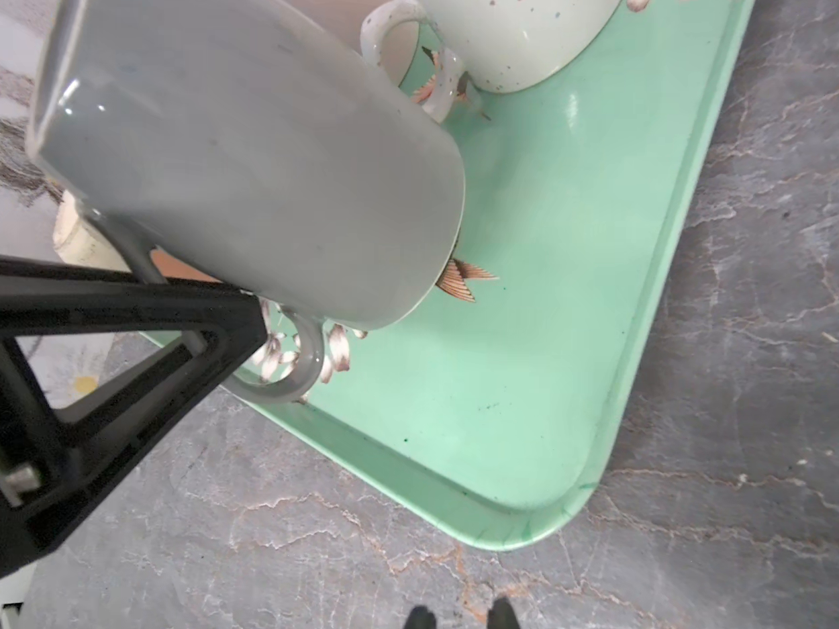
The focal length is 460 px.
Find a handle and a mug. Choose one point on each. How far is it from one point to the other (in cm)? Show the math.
Handle: pixel (118, 232), depth ~ 11.9 cm
Mug: pixel (235, 148), depth ~ 11.2 cm
Offset across the image ~ 3.8 cm
Depth offset = 11.9 - 11.2 = 0.7 cm
Distance = sqrt(offset across the image**2 + depth offset**2) = sqrt(3.8**2 + 0.7**2) = 3.9 cm
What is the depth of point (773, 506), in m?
0.13
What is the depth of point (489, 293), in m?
0.20
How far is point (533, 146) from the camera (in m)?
0.21
